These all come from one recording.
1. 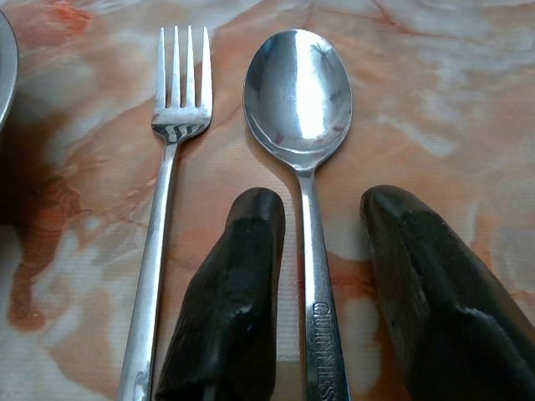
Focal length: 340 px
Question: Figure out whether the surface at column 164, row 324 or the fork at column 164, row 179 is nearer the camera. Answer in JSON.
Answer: {"estimate": "surface at column 164, row 324"}

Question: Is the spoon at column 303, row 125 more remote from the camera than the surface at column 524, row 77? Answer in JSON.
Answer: {"estimate": false}

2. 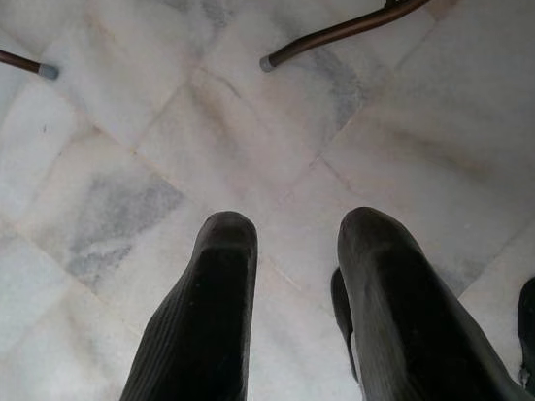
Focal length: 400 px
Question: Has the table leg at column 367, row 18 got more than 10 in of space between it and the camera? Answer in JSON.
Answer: {"estimate": true}

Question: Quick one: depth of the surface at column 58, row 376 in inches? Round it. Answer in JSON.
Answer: {"estimate_in": 28}

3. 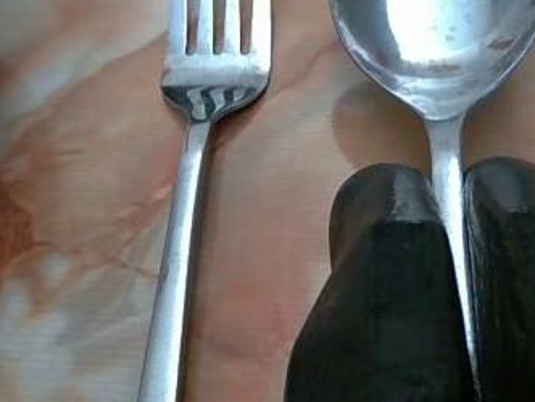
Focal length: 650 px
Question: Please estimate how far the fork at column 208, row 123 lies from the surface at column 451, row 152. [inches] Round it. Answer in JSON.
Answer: {"estimate_in": 2}

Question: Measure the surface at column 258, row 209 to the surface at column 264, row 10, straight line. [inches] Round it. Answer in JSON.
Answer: {"estimate_in": 2}

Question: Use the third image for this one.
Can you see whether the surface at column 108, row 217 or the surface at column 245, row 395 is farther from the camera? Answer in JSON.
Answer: {"estimate": "surface at column 108, row 217"}

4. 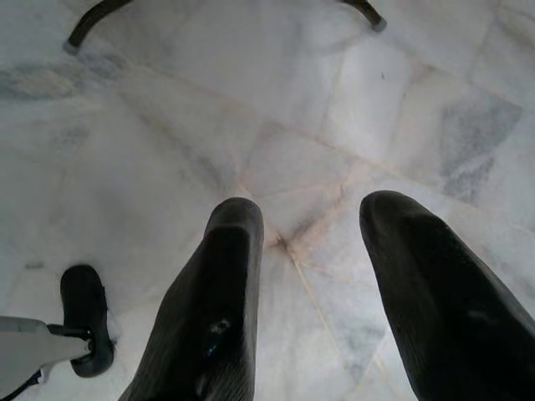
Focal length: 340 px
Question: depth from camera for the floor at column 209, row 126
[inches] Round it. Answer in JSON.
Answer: {"estimate_in": 26}

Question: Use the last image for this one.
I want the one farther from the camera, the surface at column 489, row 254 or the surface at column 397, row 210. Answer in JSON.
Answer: {"estimate": "surface at column 489, row 254"}

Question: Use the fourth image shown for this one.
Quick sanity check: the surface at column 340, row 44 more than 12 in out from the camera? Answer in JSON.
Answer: {"estimate": true}

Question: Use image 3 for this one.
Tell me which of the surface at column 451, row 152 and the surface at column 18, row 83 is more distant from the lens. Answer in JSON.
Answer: {"estimate": "surface at column 18, row 83"}

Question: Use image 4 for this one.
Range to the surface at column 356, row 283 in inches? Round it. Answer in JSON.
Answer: {"estimate_in": 25}

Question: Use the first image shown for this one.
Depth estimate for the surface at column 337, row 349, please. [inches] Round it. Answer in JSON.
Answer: {"estimate_in": 3}

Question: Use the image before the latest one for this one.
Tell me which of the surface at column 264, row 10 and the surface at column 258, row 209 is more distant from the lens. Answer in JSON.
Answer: {"estimate": "surface at column 264, row 10"}

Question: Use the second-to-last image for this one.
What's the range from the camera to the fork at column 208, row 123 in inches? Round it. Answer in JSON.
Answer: {"estimate_in": 5}

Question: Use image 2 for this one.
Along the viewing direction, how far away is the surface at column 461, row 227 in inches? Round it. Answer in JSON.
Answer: {"estimate_in": 25}

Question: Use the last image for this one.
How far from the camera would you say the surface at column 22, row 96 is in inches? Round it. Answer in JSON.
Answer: {"estimate_in": 25}

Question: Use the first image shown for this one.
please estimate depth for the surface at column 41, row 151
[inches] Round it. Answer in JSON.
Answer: {"estimate_in": 5}

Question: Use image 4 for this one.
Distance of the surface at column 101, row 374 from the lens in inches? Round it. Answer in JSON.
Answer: {"estimate_in": 23}

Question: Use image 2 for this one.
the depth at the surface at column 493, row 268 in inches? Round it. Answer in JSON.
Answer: {"estimate_in": 24}

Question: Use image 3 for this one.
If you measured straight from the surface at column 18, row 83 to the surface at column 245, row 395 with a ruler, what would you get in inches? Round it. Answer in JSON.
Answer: {"estimate_in": 3}

